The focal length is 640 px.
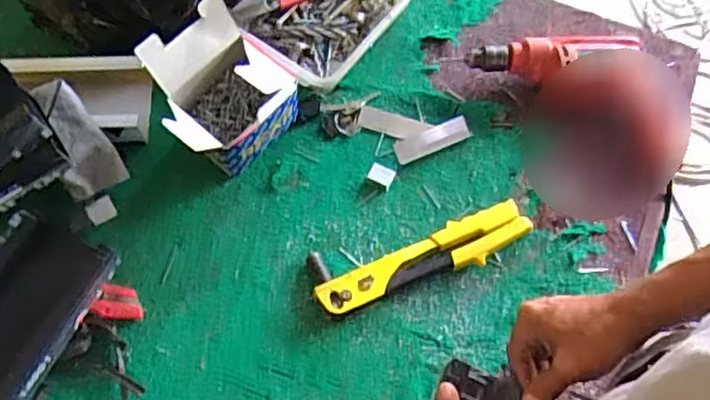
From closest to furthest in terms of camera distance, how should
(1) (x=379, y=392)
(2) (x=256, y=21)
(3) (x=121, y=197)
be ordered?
1. (1) (x=379, y=392)
2. (3) (x=121, y=197)
3. (2) (x=256, y=21)

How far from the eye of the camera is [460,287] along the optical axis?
2.340 feet

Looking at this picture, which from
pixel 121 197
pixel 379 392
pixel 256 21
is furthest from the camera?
pixel 256 21

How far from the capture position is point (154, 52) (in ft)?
2.179

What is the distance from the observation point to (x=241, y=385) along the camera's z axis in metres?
0.659

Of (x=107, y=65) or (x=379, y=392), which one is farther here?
(x=107, y=65)

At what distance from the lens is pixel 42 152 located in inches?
24.97

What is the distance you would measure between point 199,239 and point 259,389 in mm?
183

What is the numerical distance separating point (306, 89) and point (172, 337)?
0.332 m

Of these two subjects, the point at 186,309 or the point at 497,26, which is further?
the point at 497,26

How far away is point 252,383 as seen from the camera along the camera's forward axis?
25.99 inches

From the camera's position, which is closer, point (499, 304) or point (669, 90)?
point (499, 304)

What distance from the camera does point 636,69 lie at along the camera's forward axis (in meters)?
0.824

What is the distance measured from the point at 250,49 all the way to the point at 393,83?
0.647ft

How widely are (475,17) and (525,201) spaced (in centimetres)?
27.9

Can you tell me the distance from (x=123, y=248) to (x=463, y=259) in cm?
38.3

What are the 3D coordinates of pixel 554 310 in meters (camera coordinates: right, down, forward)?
(0.171, 0.095, 0.563)

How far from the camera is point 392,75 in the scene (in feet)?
2.697

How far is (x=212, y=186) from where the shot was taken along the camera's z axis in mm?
751

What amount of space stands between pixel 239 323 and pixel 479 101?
0.408 metres

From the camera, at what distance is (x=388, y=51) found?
2.747 feet

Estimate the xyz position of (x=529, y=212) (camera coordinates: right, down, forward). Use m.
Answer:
(0.198, 0.014, 0.738)

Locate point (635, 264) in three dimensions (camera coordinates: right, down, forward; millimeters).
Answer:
(310, 71, 726)
